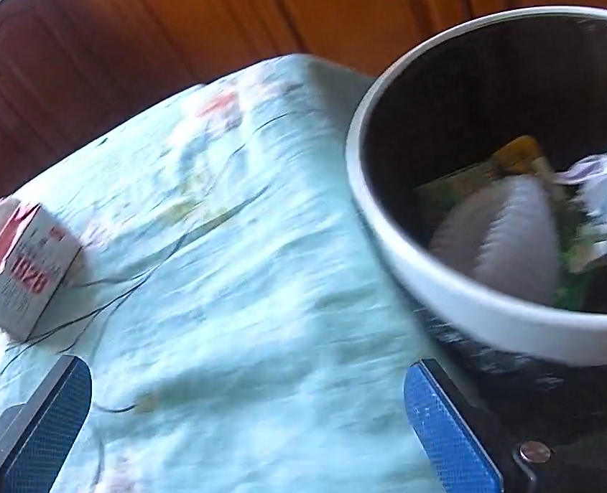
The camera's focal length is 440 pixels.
Prompt: which one closer to camera, pixel (554,250) or the white-rimmed bin seen at (508,299)?
Response: The white-rimmed bin seen at (508,299).

Prompt: How far is pixel (109,390) from where the picture was taken?
Response: 7 inches.

Prompt: From where this photo was taken, how far away is pixel (360,289)?
Response: 7 inches.

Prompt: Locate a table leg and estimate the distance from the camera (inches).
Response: Not in frame.

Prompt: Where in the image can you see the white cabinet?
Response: Not in this picture.

